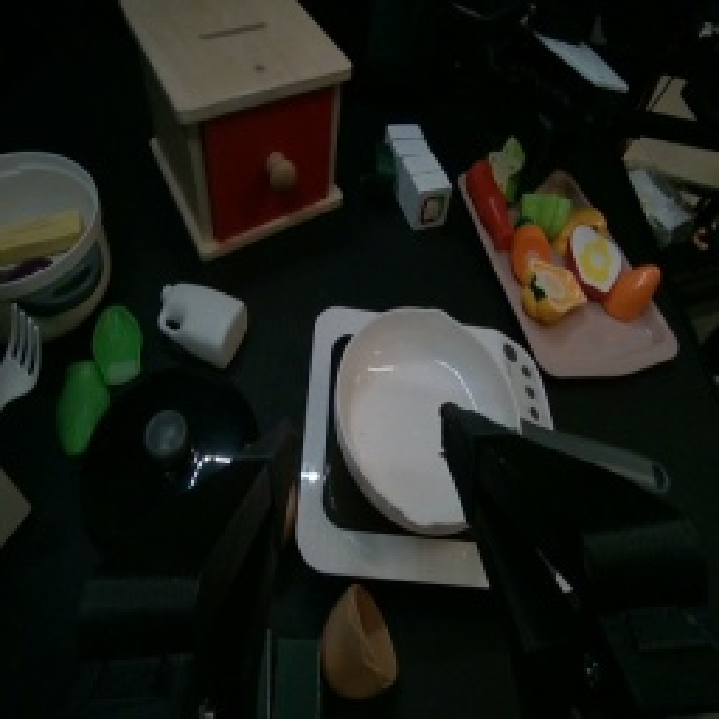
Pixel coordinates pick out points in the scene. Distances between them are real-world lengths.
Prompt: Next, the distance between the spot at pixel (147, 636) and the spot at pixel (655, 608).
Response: Around 3.2 inches

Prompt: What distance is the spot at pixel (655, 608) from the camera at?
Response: Around 2.8 inches

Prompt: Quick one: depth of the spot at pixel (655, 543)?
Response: Around 2.9 inches

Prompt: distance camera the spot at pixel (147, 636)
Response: Around 2.7 inches

